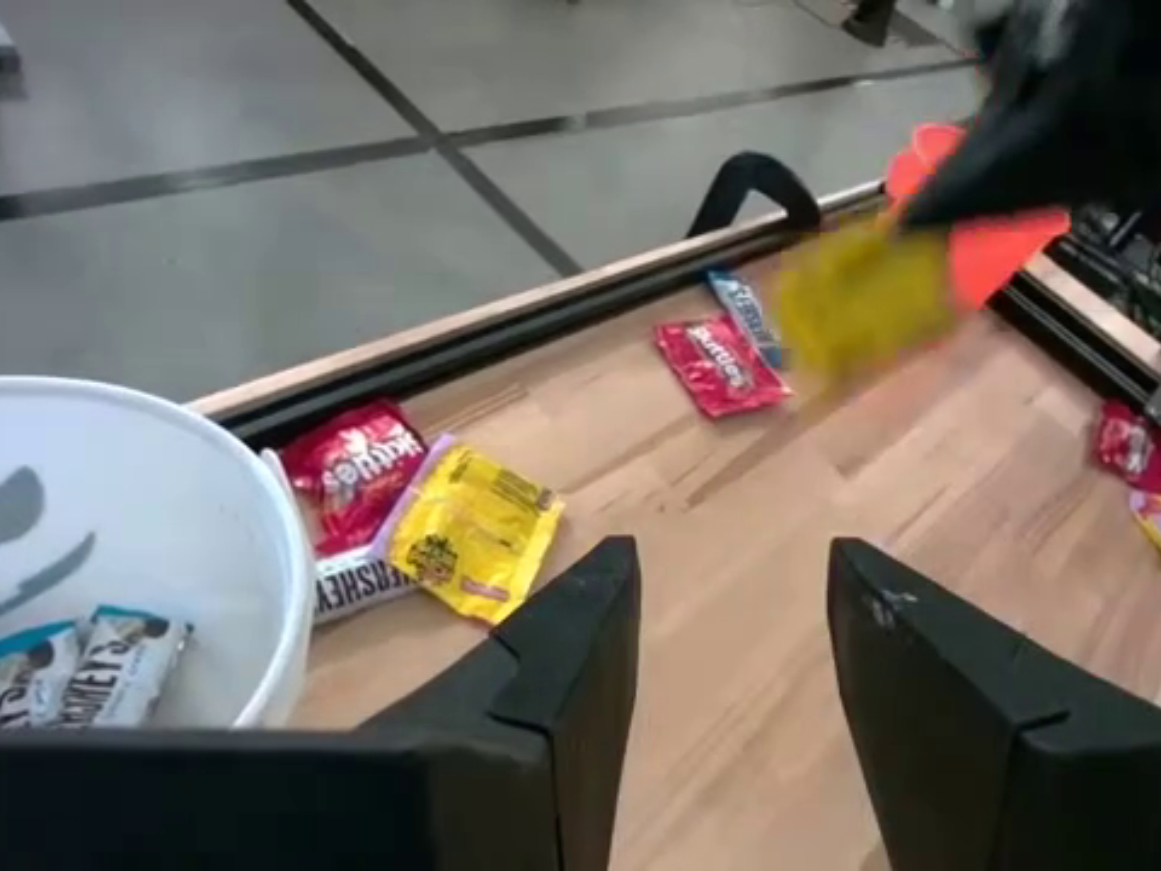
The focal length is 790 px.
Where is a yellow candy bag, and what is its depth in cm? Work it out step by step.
Pixel: (468, 531)
Edge pixels: (402, 496), (538, 569)
Size in the image = sqrt((538 - 402)**2 + (569 - 496)**2) = 154 px
Physical size ~ 7.2 cm
Depth = focal length * physical size / size in the image = 790 * 7.2 / 154 = 36.9 cm
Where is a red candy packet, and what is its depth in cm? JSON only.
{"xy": [721, 371], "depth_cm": 52.1}
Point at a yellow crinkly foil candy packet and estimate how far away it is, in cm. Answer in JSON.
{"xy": [862, 301], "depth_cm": 29.9}
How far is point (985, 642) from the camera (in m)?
0.073
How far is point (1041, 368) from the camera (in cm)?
69.8
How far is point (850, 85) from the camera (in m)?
3.676
